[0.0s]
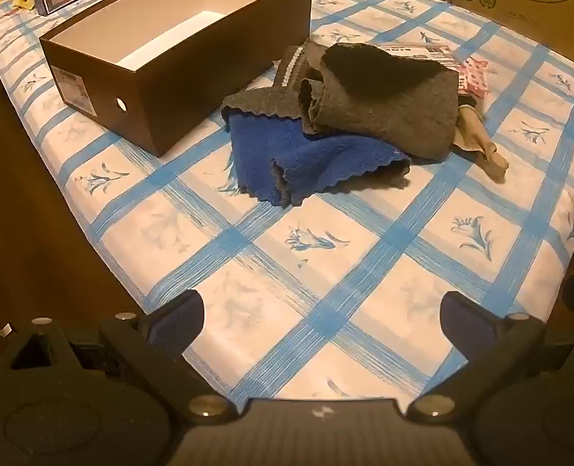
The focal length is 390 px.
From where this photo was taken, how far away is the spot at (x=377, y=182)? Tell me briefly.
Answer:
405 mm from the camera.
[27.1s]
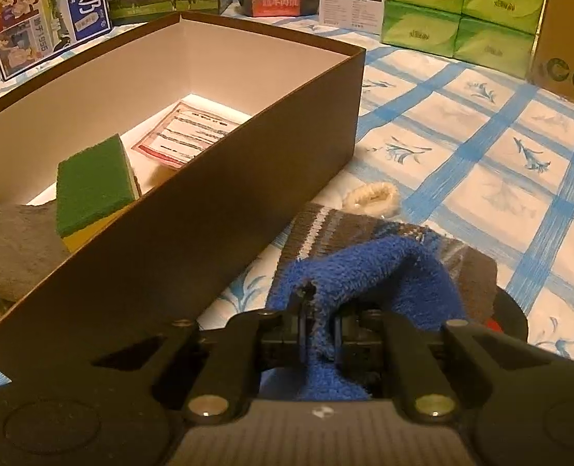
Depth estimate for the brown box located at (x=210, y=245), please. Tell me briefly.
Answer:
238 mm or so.
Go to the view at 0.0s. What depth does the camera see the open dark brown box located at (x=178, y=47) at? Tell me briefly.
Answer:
I'd estimate 365 mm.
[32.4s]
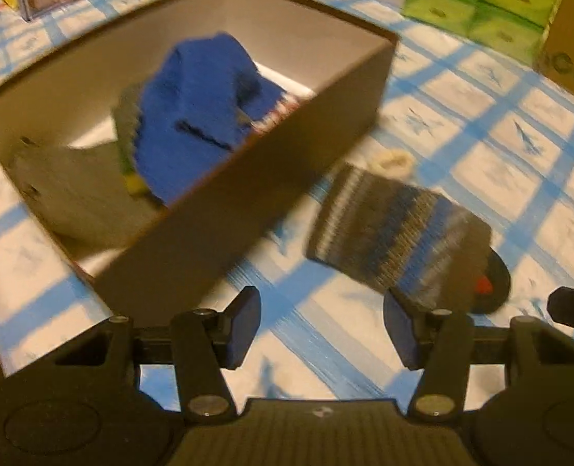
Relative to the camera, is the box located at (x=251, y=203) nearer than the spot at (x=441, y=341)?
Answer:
No
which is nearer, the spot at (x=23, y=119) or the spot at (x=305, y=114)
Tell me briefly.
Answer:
It's the spot at (x=305, y=114).
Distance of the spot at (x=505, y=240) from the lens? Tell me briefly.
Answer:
About 340 mm.
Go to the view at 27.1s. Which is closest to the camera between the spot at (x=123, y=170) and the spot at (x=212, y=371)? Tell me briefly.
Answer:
The spot at (x=212, y=371) is closest.
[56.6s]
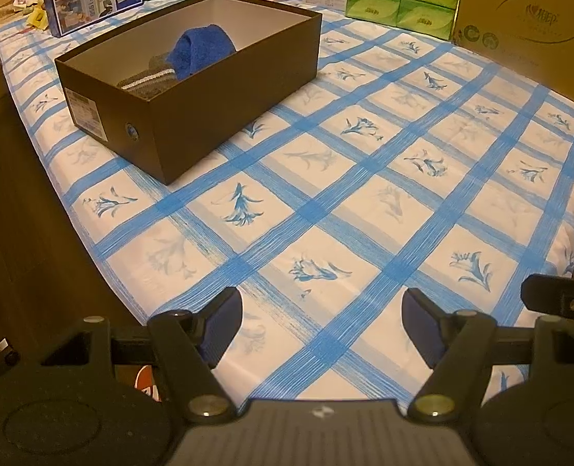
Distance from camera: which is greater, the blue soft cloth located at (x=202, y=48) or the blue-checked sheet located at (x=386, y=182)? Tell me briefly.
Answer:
Looks like the blue soft cloth.
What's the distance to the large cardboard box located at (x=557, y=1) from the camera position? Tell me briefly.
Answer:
Roughly 516 mm.
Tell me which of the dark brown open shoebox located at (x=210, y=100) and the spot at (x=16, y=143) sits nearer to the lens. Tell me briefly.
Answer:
I'd say the dark brown open shoebox located at (x=210, y=100).
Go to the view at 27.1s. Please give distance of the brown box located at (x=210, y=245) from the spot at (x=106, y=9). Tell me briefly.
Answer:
767 mm
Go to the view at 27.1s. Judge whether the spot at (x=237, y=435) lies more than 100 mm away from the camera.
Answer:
No
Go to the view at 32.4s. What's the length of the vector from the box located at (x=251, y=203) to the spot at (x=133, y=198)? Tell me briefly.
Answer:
My estimate is 129 mm.
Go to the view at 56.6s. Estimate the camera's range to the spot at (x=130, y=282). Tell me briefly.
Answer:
The camera is 363 mm from the spot at (x=130, y=282).
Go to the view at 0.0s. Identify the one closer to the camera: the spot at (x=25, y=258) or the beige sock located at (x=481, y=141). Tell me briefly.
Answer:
I'd say the beige sock located at (x=481, y=141).
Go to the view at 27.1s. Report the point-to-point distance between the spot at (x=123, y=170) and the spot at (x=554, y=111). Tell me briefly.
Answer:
Somewhere around 557 mm.
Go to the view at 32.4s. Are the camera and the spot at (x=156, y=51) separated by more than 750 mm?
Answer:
No
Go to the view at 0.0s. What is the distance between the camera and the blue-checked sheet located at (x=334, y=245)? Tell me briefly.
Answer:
362 mm or so.
